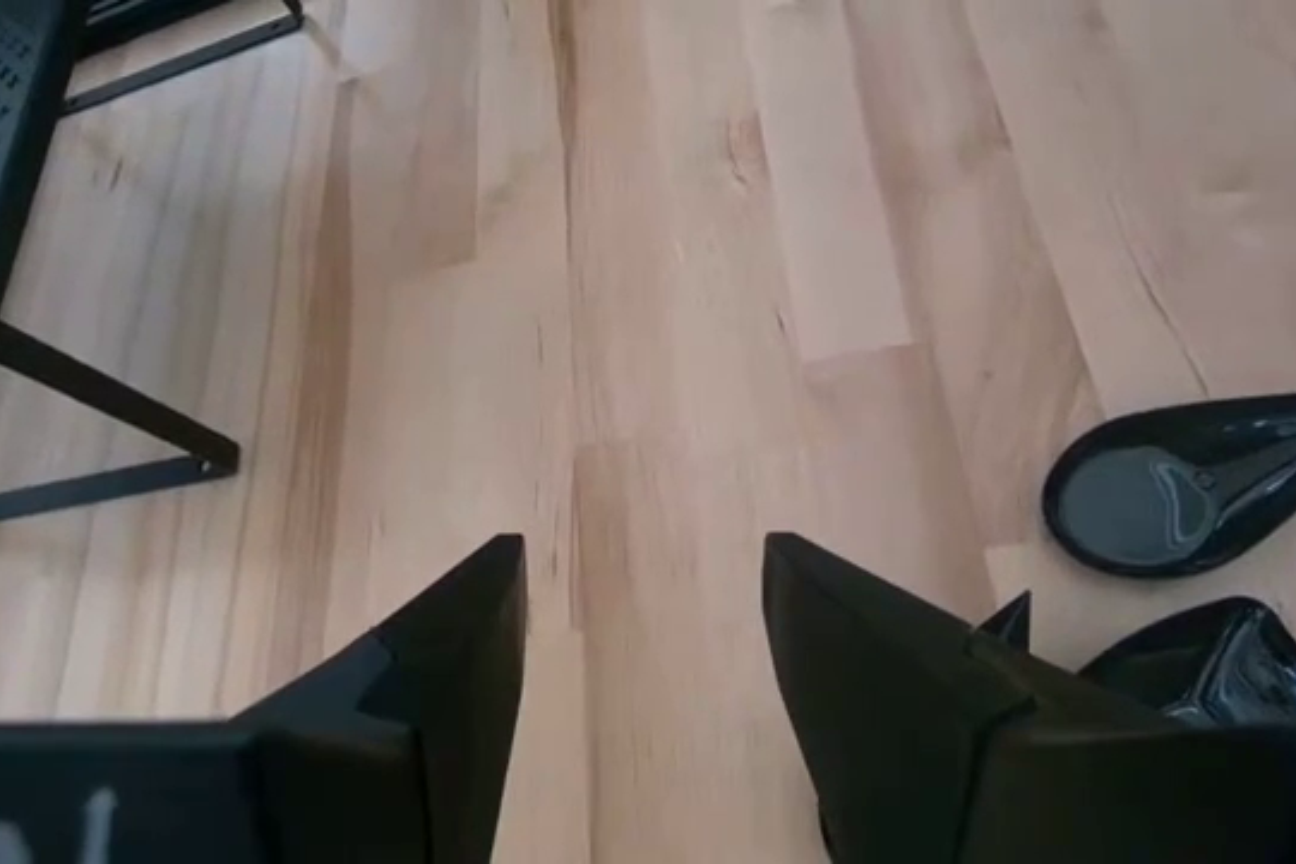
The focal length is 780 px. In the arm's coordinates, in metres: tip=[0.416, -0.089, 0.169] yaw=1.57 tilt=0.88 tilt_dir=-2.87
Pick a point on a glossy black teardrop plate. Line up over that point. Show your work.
Glossy black teardrop plate: pixel (1184, 478)
Spot straight below the gripper: (776, 733)
Offset right in the image ≈ 0.130 m
Offset up in the image ≈ 0.064 m
Image right, in the arm's axes = (cos(yaw), sin(yaw)) = (cos(1.57), sin(1.57)) = (0.001, 1.000)
Image up, in the arm's axes = (-sin(yaw), cos(yaw)) = (-1.000, 0.001)
Move = offset right · image right + offset up · image up = 0.130 · (0.001, 1.000) + 0.064 · (-1.000, 0.001) = (-0.064, 0.130) m
Goal = tip + move = (0.416, -0.089) + (-0.064, 0.130) = (0.352, 0.041) m
Distance to move = √((-0.064)² + 0.130²) = 0.145 m
Lined up to begin with (within 0.02 m)? 0.145 ≥ 0.02, so no
